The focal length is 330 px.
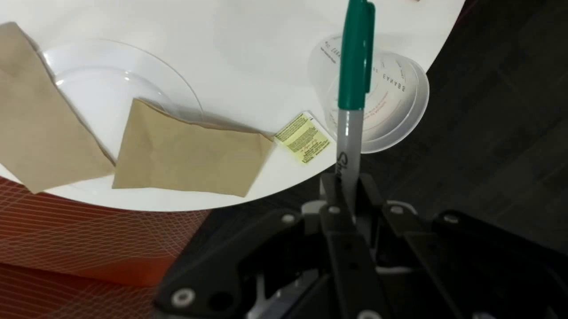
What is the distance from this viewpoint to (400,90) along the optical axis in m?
0.31

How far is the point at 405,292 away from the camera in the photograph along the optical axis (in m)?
0.09

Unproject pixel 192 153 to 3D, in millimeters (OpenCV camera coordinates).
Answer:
(-105, -7, 366)

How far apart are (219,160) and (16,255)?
0.65 metres

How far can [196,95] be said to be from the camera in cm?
34.8

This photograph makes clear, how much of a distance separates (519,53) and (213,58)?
4.843 feet

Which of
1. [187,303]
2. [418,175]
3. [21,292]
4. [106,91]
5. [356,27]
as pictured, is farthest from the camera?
[418,175]

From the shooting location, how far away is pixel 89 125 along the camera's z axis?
0.34m

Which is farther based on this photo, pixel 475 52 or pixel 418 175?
pixel 418 175

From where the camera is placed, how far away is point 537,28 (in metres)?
1.28

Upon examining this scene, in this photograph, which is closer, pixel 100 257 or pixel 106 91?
pixel 106 91

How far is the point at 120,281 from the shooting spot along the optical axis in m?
0.83

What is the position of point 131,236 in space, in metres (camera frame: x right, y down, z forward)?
(-0.357, 0.176, 0.750)

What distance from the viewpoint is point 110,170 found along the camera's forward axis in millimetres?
371

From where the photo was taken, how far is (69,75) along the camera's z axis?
0.31 m

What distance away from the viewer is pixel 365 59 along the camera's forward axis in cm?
14.7

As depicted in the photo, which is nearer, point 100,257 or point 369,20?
point 369,20

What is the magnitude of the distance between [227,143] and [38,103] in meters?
0.19

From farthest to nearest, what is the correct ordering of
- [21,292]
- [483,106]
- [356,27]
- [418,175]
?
1. [418,175]
2. [483,106]
3. [21,292]
4. [356,27]

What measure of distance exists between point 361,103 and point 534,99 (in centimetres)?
176.2

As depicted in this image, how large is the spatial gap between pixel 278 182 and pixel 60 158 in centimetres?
25.1

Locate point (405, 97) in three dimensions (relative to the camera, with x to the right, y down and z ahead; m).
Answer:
(0.113, -0.059, 0.310)

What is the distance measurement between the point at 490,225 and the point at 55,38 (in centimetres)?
35.4
